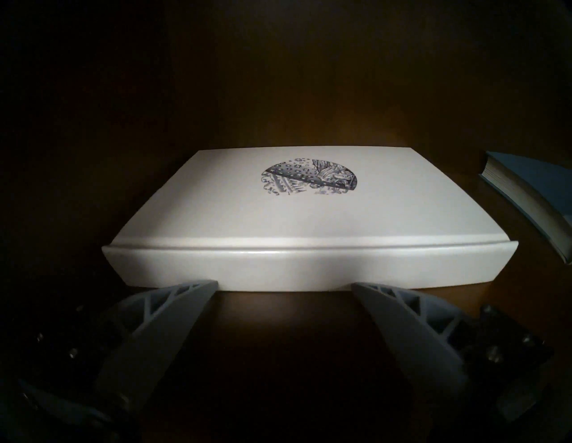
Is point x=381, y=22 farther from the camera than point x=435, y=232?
Yep
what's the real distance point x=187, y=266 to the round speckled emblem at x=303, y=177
Approximately 10 cm
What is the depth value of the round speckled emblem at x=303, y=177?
Approximately 17 cm
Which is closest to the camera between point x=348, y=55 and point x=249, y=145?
Point x=348, y=55
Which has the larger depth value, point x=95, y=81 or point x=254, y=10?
Point x=254, y=10
